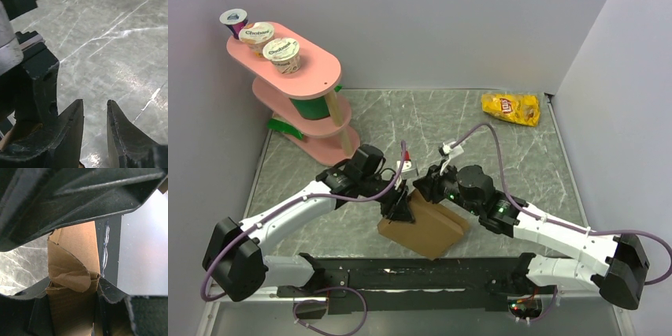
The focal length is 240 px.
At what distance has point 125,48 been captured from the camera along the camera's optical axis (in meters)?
0.41

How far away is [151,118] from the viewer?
1.143 ft

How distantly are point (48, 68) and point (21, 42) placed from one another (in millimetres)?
24

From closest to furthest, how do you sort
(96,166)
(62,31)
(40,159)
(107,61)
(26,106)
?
(40,159) → (26,106) → (96,166) → (107,61) → (62,31)

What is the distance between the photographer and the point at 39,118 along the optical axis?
16.3 centimetres

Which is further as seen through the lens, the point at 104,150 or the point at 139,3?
the point at 139,3

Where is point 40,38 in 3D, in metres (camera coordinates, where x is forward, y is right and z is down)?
(0.149, -0.026, -0.028)

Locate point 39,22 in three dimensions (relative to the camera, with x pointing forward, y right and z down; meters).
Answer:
(0.525, -0.096, -0.135)

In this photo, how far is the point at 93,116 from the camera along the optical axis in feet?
1.28

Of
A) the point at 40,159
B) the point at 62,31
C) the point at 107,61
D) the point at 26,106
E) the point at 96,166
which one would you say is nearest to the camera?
the point at 40,159

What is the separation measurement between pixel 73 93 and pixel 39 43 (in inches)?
11.00

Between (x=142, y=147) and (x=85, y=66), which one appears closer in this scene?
(x=142, y=147)

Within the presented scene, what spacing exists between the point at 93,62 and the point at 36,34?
0.28 metres

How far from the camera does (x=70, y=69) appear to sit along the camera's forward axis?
44.5 centimetres

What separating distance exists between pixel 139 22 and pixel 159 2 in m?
0.05

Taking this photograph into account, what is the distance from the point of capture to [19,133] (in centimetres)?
16.1

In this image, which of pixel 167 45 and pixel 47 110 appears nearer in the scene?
pixel 47 110

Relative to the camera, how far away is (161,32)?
0.39 meters

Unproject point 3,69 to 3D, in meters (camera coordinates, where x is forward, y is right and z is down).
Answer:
(0.087, -0.028, -0.005)

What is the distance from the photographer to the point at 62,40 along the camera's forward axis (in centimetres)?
47.9

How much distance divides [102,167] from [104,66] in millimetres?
165

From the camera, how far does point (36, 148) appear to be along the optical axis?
78mm

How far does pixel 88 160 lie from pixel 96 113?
0.243 ft
